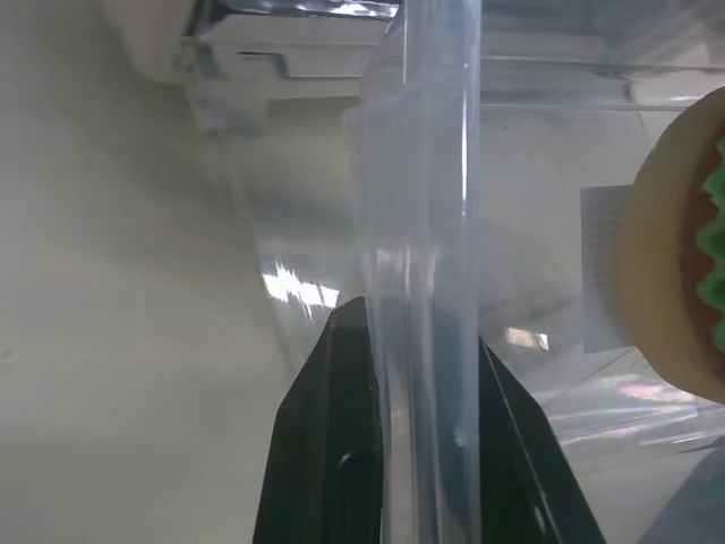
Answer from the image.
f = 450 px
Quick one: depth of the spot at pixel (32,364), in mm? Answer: I'd estimate 123 millimeters.
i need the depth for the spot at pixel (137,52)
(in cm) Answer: 13.8 centimeters or so.
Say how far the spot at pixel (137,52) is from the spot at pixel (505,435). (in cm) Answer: I get 15.0 centimeters.
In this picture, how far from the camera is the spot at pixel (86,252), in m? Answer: The spot at pixel (86,252) sits about 0.132 meters away.
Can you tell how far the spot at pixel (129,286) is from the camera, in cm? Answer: It's 13.5 centimeters away.
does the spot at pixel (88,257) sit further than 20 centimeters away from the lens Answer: nope
